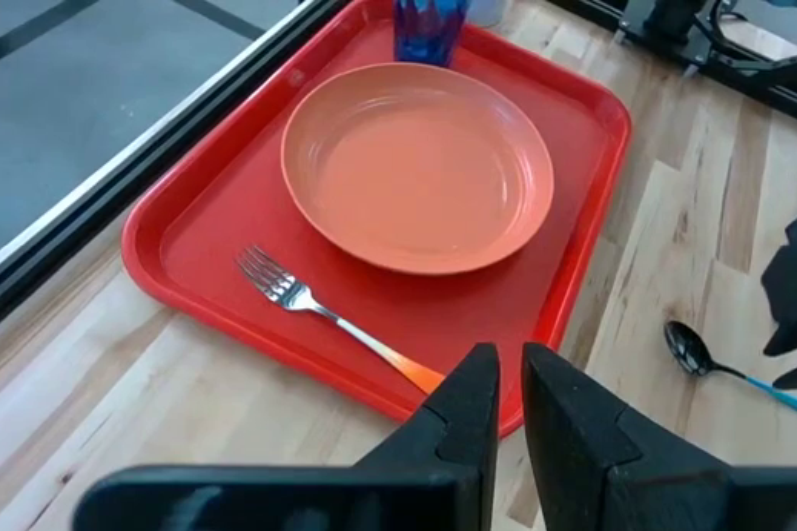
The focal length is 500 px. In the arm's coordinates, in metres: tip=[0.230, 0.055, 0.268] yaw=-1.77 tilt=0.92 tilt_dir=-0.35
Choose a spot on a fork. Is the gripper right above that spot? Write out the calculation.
Fork: pixel (283, 289)
Going straight down, the gripper lands at: (409, 517)
Offset right in the picture ~ -0.114 m
Offset up in the picture ~ 0.164 m
Picture right, in the arm's axes = (cos(yaw), sin(yaw)) = (cos(-1.77), sin(-1.77)) = (-0.198, -0.980)
Picture up, in the arm's axes = (-sin(yaw), cos(yaw)) = (0.980, -0.198)
Move = offset right * picture right + offset up * picture up = -0.114 * (-0.198, -0.980) + 0.164 * (0.980, -0.198) = (0.183, 0.079) m
New position = tip + move = (0.230, 0.055) + (0.183, 0.079) = (0.413, 0.134) m
Distance to move = sqrt(0.183**2 + 0.079**2) = 0.199 m
Lined up (within 0.02 m)? 0.199 >= 0.02, so no
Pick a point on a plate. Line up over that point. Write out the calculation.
Plate: pixel (415, 158)
Going straight down, the gripper lands at: (409, 517)
Offset right in the picture ~ -0.016 m
Offset up in the picture ~ 0.320 m
Picture right, in the arm's axes = (cos(yaw), sin(yaw)) = (cos(-1.77), sin(-1.77)) = (-0.198, -0.980)
Picture up, in the arm's axes = (-sin(yaw), cos(yaw)) = (0.980, -0.198)
Move = offset right * picture right + offset up * picture up = -0.016 * (-0.198, -0.980) + 0.320 * (0.980, -0.198) = (0.317, -0.048) m
New position = tip + move = (0.230, 0.055) + (0.317, -0.048) = (0.547, 0.007) m
Distance to move = sqrt(0.317**2 + (-0.048)**2) = 0.321 m
Lined up already (within 0.02 m)? 0.321 >= 0.02, so no
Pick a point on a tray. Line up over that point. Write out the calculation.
Tray: pixel (217, 207)
Going straight down, the gripper lands at: (409, 517)
Offset right in the picture ~ -0.183 m
Offset up in the picture ~ 0.238 m
Picture right, in the arm's axes = (cos(yaw), sin(yaw)) = (cos(-1.77), sin(-1.77)) = (-0.198, -0.980)
Picture up, in the arm's axes = (-sin(yaw), cos(yaw)) = (0.980, -0.198)
Move = offset right * picture right + offset up * picture up = -0.183 * (-0.198, -0.980) + 0.238 * (0.980, -0.198) = (0.269, 0.132) m
New position = tip + move = (0.230, 0.055) + (0.269, 0.132) = (0.499, 0.187) m
Distance to move = sqrt(0.269**2 + 0.132**2) = 0.300 m
Lined up already (within 0.02 m)? 0.300 >= 0.02, so no
